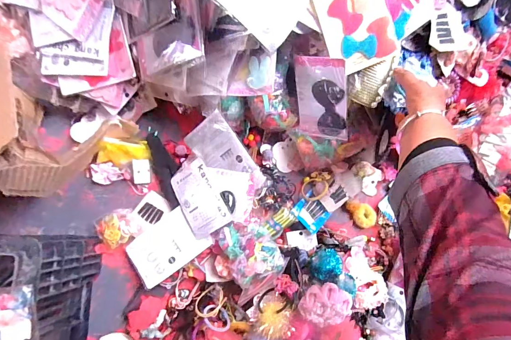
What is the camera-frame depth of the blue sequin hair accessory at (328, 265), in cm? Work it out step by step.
Opposite edges: (326, 247), (326, 282)
Physical size across the view ≈ 6.3 cm
Size in the image = 282 - 247 = 35 px
Focal length ≈ 320 px
Depth = focal length · physical size / size in the image = 320 · 6.3 / 35 = 57.6 cm
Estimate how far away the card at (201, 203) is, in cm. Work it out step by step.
Opposite edges: (183, 164), (218, 229)
Physical size across the view ≈ 13.1 cm
Size in the image = √((218 - 183)² + (229 - 164)²) = 74 px
Depth = focal length · physical size / size in the image = 320 · 13.1 / 74 = 56.6 cm
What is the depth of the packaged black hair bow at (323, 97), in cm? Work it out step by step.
Opposite edges: (320, 56), (322, 137)
Physical size across the view ≈ 13.1 cm
Size in the image = √((322 - 320)² + (137 - 56)²) = 81 px
Depth = focal length · physical size / size in the image = 320 · 13.1 / 81 = 51.8 cm
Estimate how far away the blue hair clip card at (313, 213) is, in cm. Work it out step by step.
Opposite edges: (298, 200), (323, 225)
Physical size across the view ≈ 6.7 cm
Size in the image = √((323 - 298)² + (225 - 200)²) = 35 px
Depth = focal length · physical size / size in the image = 320 · 6.7 / 35 = 61.3 cm
